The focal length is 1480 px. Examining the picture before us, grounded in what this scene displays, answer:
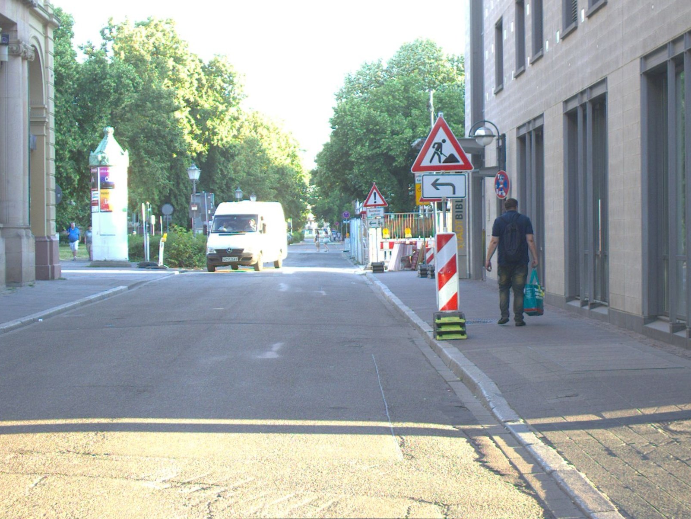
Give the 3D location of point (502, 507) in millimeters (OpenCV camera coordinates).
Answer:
(891, 1398, 8420)

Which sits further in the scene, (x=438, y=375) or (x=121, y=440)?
(x=438, y=375)

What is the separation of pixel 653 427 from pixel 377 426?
2163mm

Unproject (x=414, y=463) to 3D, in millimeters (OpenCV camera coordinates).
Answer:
(468, 1364, 9972)

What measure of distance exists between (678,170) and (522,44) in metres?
13.7

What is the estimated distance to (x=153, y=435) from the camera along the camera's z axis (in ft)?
36.3

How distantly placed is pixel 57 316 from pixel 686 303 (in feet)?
43.1

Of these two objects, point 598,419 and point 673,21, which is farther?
point 673,21

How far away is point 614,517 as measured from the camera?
7.92m

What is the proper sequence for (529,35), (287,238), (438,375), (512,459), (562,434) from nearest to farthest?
(512,459)
(562,434)
(438,375)
(529,35)
(287,238)

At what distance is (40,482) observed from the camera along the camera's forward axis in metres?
8.99

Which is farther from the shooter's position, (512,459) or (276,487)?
(512,459)

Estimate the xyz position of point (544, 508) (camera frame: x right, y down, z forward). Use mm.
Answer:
(1131, 1405, 8413)

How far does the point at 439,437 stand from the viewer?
441 inches

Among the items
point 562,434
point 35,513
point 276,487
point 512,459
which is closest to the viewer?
point 35,513

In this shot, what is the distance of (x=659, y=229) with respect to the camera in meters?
18.3

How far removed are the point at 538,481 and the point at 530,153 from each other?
2145 cm

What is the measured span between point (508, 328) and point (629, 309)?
6.65 ft

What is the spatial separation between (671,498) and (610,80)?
1366 cm

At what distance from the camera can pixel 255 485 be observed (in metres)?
8.95

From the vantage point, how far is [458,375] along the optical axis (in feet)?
52.8

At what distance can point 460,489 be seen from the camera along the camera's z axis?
9.02m

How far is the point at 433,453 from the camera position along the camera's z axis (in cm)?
1039
